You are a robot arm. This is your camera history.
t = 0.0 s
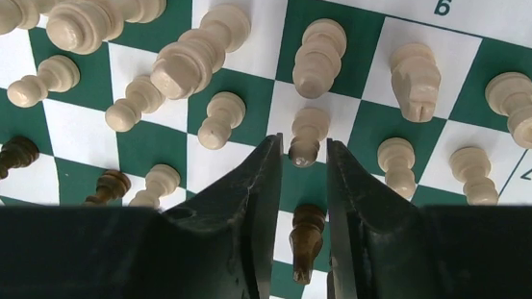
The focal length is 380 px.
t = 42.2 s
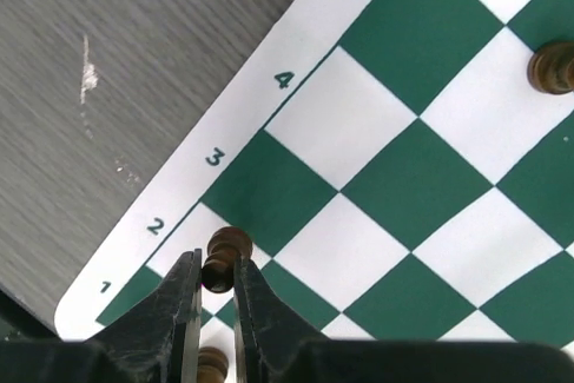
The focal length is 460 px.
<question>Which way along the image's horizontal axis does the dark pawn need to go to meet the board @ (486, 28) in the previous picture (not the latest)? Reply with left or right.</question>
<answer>right</answer>
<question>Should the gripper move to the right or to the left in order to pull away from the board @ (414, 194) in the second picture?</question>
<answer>left</answer>
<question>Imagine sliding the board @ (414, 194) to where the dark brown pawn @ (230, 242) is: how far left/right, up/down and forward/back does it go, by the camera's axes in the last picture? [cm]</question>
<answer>left by 6.6 cm / down by 1.7 cm / back by 0.0 cm</answer>
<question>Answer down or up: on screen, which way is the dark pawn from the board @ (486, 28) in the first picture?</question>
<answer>down</answer>
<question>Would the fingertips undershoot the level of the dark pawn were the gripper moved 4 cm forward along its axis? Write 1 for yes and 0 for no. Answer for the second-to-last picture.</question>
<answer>0</answer>
